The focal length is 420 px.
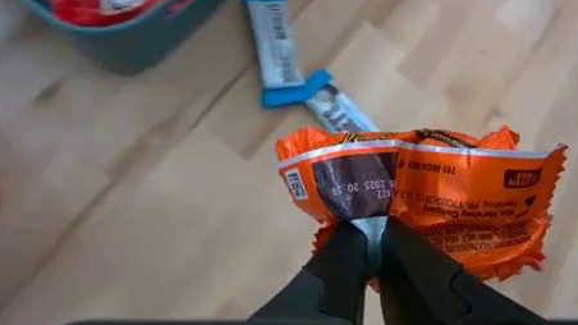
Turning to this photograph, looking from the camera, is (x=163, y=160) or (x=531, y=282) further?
(x=531, y=282)

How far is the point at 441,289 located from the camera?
0.212 ft

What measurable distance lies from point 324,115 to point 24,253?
205mm

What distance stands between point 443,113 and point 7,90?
308 mm

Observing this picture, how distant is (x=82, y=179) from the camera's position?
0.894 ft

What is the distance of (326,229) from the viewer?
101mm

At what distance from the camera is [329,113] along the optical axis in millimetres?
302

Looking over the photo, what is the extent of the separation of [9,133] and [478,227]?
0.28m

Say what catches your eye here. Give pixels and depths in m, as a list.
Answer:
- orange candy (423, 195): 0.102 m

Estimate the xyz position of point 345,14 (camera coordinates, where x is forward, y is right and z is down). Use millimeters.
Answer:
(337, 47, -122)

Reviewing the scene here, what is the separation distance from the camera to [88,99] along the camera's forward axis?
0.938 ft

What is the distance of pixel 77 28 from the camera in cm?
21.2

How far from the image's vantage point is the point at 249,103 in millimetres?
304

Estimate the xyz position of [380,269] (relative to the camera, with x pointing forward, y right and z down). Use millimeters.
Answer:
(91, 20, 24)

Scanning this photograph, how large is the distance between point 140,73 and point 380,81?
0.584 ft

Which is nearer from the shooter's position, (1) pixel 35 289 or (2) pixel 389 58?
(1) pixel 35 289

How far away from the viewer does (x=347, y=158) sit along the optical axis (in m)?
0.10
